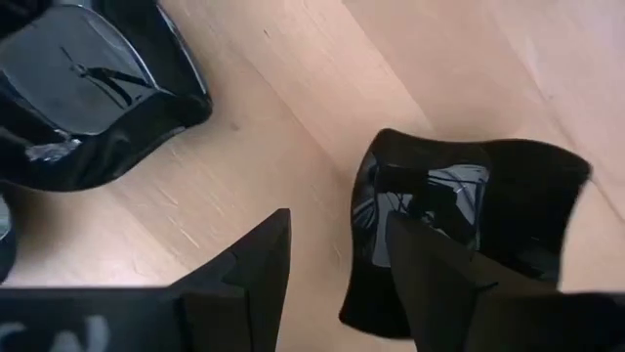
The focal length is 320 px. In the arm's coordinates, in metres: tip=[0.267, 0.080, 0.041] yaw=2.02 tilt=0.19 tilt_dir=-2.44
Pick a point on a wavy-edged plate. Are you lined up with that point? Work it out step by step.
Wavy-edged plate: pixel (489, 206)
Going straight down, the gripper lands at: (338, 196)
Error right in the image ≈ 0.058 m
Error up in the image ≈ 0.003 m
Image right, in the arm's axes = (cos(yaw), sin(yaw)) = (cos(2.02), sin(2.02)) = (-0.434, 0.901)
Image up, in the arm's axes = (-sin(yaw), cos(yaw)) = (-0.901, -0.434)
Move = error right · image right + error up · image up = 0.058 · (-0.434, 0.901) + 0.003 · (-0.901, -0.434) = (-0.028, 0.051) m
Target = tip + move = (0.267, 0.080) + (-0.028, 0.051) = (0.239, 0.131) m
Distance to move = √((-0.028)² + 0.051²) = 0.058 m
Lined up (within 0.02 m)? 0.058 ≥ 0.02, so no
